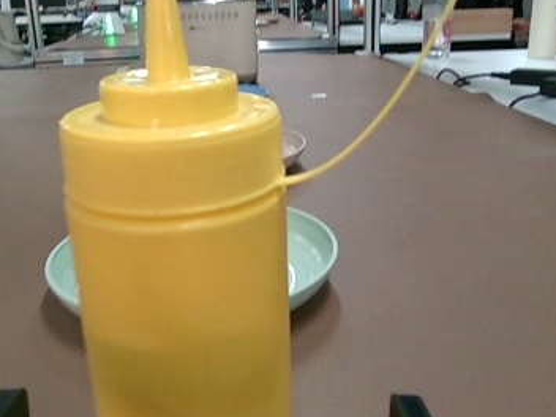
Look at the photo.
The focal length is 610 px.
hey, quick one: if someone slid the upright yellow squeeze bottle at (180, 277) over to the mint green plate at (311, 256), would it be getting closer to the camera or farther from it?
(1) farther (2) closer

1

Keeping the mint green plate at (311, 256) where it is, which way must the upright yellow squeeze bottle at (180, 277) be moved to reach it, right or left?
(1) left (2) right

2

